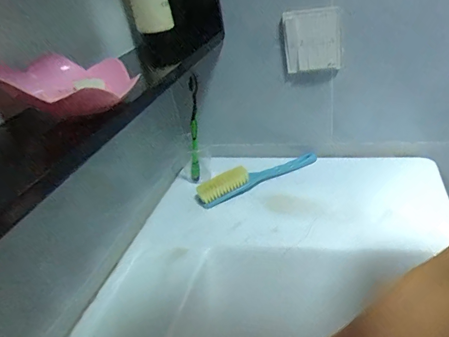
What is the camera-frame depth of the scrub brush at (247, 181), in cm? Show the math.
Edge pixels: (198, 202), (311, 152)
Real size parallel to the image plane ≈ 21.6 cm
Size in the image = √((311 − 198)² + (202 − 152)²) = 124 px
Focal length ≈ 360 px
Depth = focal length × real size / size in the image = 360 × 21.6 / 124 = 62.7 cm
